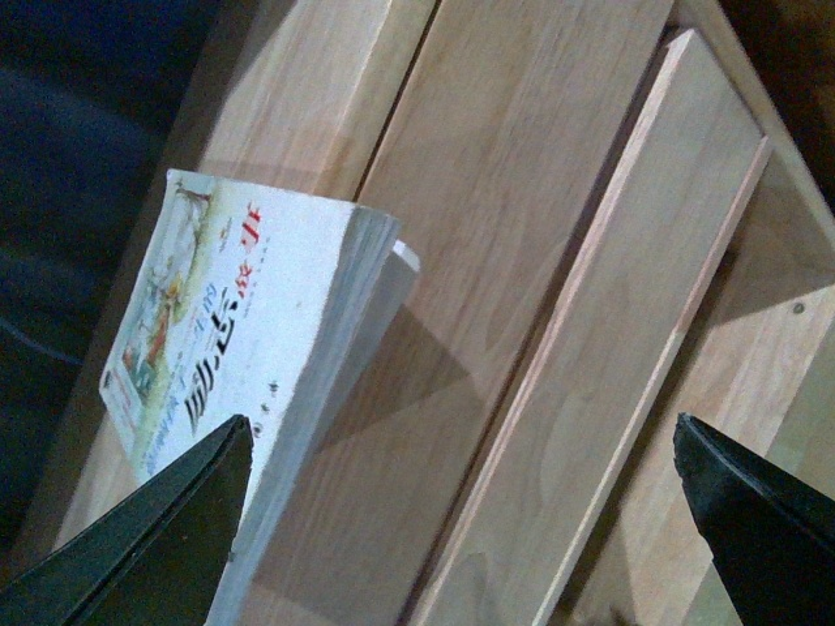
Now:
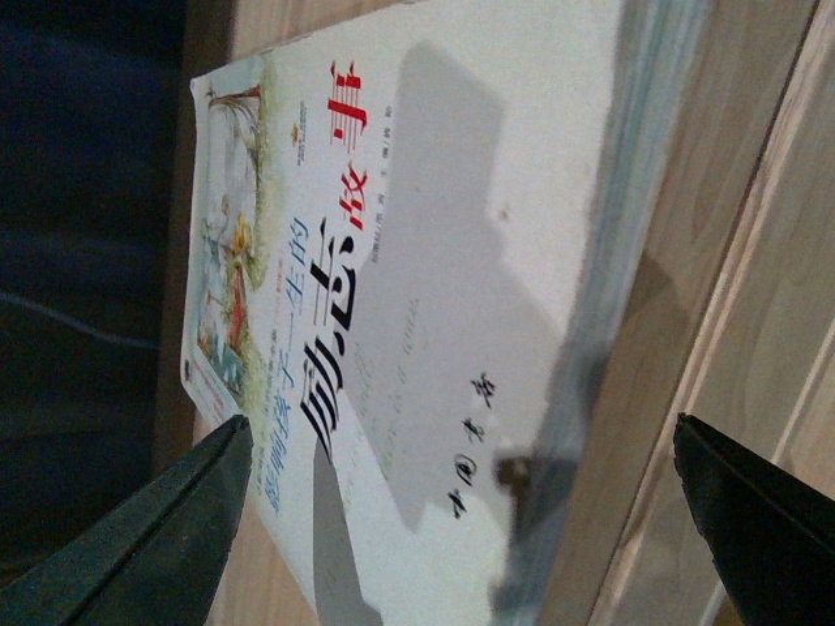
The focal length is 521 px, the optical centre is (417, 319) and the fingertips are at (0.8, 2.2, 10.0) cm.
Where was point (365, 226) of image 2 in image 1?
[245, 297]
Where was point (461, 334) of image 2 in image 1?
[270, 361]
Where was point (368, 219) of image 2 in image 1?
[247, 294]
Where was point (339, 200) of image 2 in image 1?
[236, 279]
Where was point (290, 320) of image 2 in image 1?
[192, 346]
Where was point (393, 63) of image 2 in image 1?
[275, 216]
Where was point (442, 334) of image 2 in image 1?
[264, 359]
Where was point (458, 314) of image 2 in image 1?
[272, 351]
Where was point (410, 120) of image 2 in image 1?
[275, 247]
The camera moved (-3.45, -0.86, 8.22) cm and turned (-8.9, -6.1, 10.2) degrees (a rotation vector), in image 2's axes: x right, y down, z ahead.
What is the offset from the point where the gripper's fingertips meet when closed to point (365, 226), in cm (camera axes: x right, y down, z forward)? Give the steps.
Same point in image 1: (245, 297)
Lens distortion: small
Without the rotation = (245, 297) rotated by (8.9, 6.1, -10.2) degrees = (294, 243)
Shift in x = 294 - 365 = -71 px
Pixels from centre = 294 - 417 = -123 px
Depth = (focal length · move right - pixels from centre · move ahead) / shift = (521 · (-3.45) - (-123) · 8.22) / (-71) = (-1797.45 - (-1011.06)) / (-71) = -786.39 / (-71) = 11.1 cm
Right of the camera = (x - centre x) · depth / focal length = (365 - 417) · 11.1 / 521 = -1.1 cm
Down from the camera = (y - centre y) · depth / focal length = (226 - 319) · 11.1 / 521 = -2.0 cm
From the fingertips = (right, down, depth) - fingertips = (-1.1, -2.0, 11.1) - (0.8, 2.2, 10.0) = (-1.9, -4.2, 1.1) cm
Would closing now pinch that exact spot? no
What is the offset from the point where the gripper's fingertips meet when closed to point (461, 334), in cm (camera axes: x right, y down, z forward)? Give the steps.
Same point in image 1: (270, 361)
Lens distortion: small
Without the rotation = (270, 361) rotated by (8.9, 6.1, -10.2) degrees = (331, 300)
Shift in x = 331 - 461 = -130 px
Pixels from centre = 331 - 417 = -86 px
Depth = (focal length · move right - pixels from centre · move ahead) / shift = (521 · (-3.45) - (-86) · 8.22) / (-130) = (-1797.45 - (-706.92)) / (-130) = -1090.53 / (-130) = 8.4 cm
Right of the camera = (x - centre x) · depth / focal length = (461 - 417) · 8.4 / 521 = 0.7 cm
Down from the camera = (y - centre y) · depth / focal length = (334 - 319) · 8.4 / 521 = 0.2 cm
From the fingertips = (right, down, depth) - fingertips = (0.7, 0.2, 8.4) - (0.8, 2.2, 10.0) = (-0.1, -2.0, -1.6) cm
Would closing now pinch that exact spot? no
